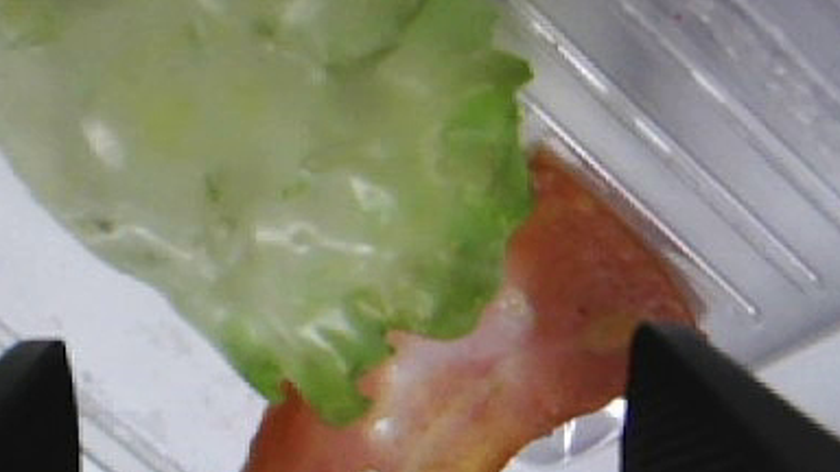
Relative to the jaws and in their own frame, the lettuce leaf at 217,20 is 0.015 m to the left, 0.038 m up and 0.026 m forward.
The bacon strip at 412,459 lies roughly 0.065 m from the fingertips.
